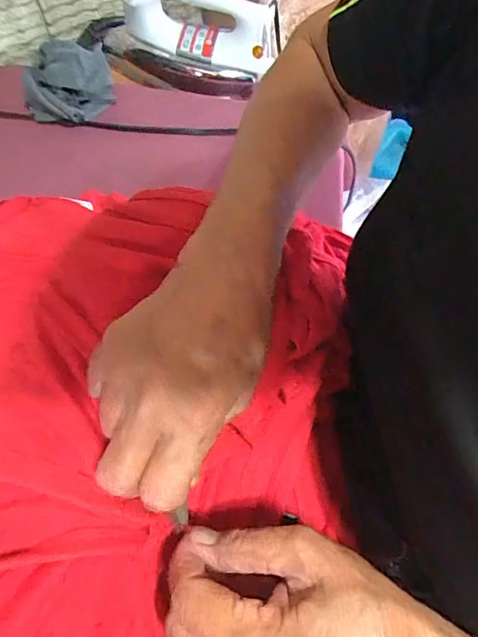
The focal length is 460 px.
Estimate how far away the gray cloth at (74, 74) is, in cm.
54.0
